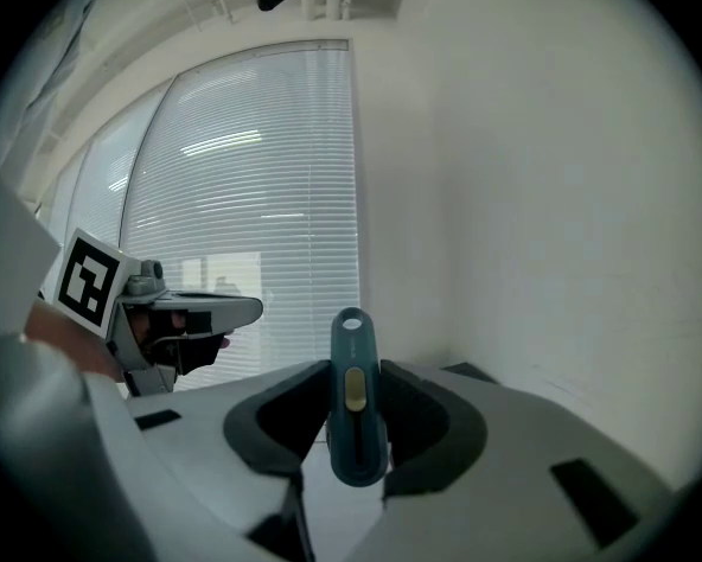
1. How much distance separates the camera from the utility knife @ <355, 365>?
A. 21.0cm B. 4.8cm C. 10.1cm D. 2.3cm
C.
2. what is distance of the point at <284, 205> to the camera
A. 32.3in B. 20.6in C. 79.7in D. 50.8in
B.
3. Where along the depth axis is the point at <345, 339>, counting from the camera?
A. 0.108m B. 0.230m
A.
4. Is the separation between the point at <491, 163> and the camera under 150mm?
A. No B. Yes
A.
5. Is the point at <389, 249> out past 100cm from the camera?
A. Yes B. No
B.
